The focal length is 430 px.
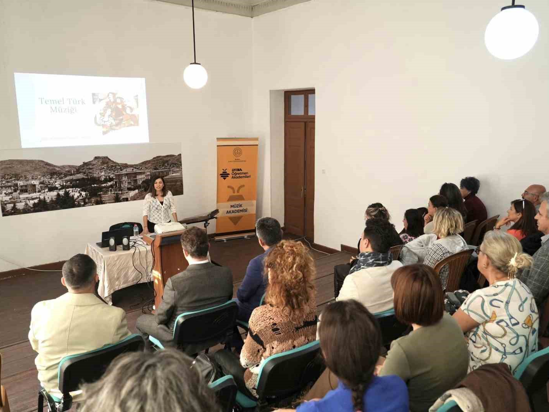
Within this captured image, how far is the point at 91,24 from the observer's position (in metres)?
6.22

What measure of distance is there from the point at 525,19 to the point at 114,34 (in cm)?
555

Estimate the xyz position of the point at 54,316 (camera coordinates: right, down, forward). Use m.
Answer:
(-1.19, 0.60, 2.38)

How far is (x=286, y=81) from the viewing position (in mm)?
7345

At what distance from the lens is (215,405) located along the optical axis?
3.15 feet

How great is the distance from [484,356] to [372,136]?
4220 millimetres

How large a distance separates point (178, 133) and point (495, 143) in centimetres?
483

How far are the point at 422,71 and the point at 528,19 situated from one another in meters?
2.53

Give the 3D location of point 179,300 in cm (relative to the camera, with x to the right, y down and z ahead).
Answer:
(-64, 63, 293)

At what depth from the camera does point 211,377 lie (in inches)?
78.3

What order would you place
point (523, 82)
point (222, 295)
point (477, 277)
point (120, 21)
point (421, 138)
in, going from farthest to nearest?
point (120, 21) > point (421, 138) > point (523, 82) > point (477, 277) > point (222, 295)

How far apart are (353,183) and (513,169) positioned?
231 cm

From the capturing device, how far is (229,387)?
6.25 feet

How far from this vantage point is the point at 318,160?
7004mm

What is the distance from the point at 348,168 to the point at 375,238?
3.78 metres

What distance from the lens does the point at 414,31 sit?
5349 millimetres

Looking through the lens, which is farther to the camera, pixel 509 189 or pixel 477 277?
pixel 509 189

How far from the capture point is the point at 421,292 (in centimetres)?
184

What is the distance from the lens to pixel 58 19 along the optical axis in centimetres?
596

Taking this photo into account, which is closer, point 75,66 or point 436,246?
point 436,246

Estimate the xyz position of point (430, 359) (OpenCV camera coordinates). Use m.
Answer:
(0.67, 0.65, 1.83)

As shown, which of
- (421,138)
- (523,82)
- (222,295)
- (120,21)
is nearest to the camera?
(222,295)
